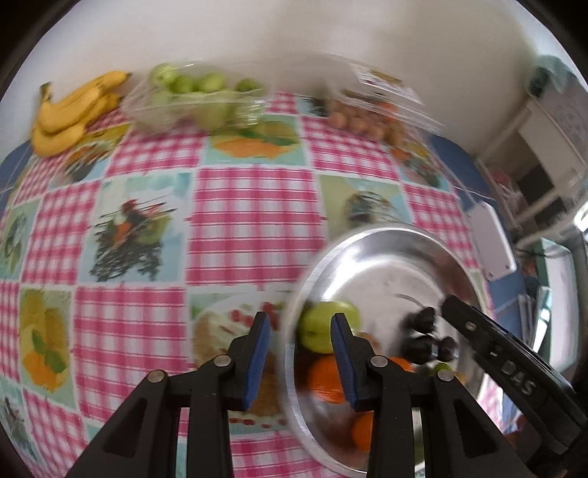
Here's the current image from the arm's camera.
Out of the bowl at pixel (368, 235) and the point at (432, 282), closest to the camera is the bowl at pixel (368, 235).
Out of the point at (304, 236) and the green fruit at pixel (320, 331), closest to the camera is the green fruit at pixel (320, 331).
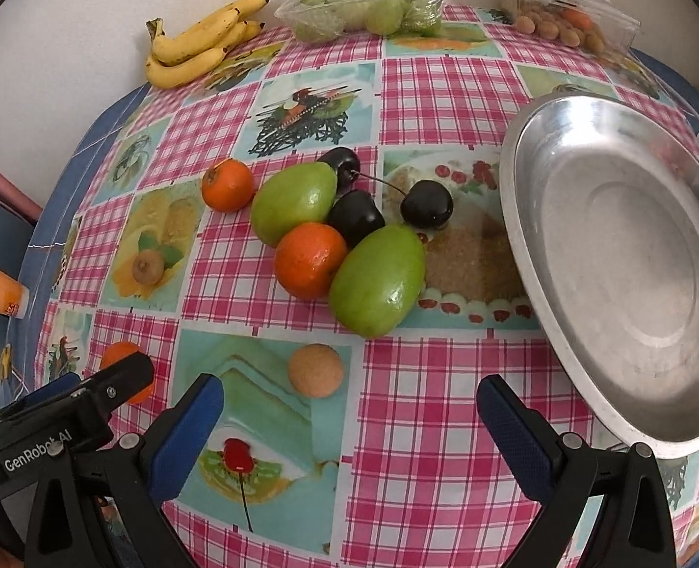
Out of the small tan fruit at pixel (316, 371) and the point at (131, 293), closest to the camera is the small tan fruit at pixel (316, 371).
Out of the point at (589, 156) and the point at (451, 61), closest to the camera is the point at (589, 156).
